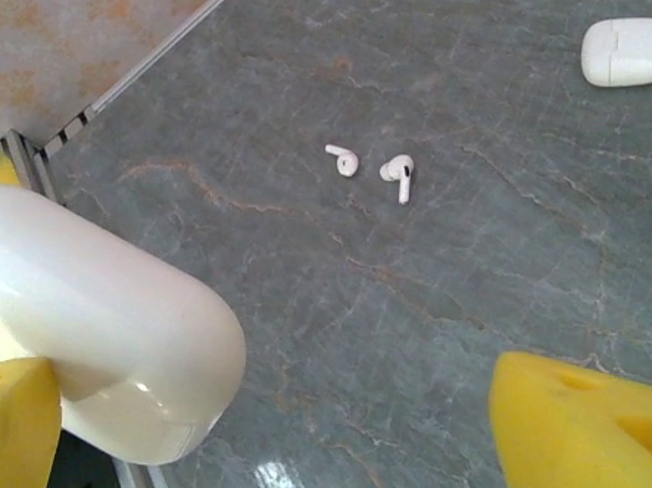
Input: Measure how far the case at x=626, y=53 is from the gripper's fingertips. (in cm) Roughly is fine. Answer in JSON.
Output: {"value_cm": 33}
